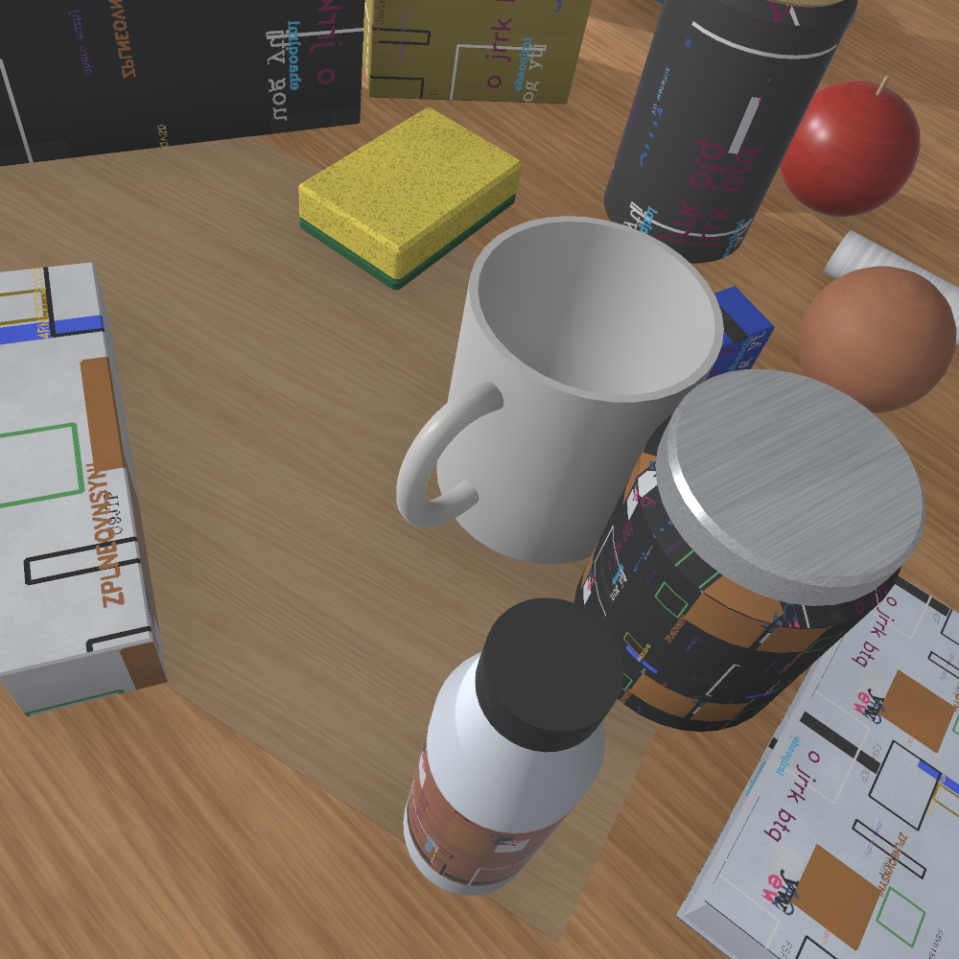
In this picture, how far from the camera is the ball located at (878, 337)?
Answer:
About 38.3 centimetres.
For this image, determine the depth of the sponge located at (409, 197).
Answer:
About 43.4 centimetres.
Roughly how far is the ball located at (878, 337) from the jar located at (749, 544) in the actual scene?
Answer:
About 19.0 centimetres.
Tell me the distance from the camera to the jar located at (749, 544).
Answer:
About 24.0 centimetres.
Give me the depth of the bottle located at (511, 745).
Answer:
About 19.5 centimetres.
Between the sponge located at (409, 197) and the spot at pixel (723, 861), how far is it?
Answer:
About 31.8 centimetres.
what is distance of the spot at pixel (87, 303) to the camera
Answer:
About 35.5 centimetres.
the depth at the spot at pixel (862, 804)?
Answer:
About 29.2 centimetres.
